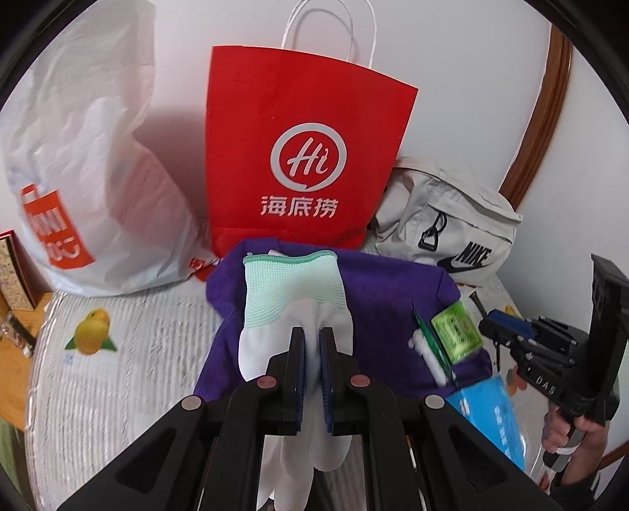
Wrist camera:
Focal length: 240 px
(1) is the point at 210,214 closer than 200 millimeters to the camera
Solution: No.
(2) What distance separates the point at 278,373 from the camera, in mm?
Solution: 87 millimeters.
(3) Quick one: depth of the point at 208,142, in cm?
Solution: 20.8 centimeters.
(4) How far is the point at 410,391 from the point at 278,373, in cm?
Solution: 22.7 centimeters.
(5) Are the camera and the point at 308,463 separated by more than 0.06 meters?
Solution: Yes.
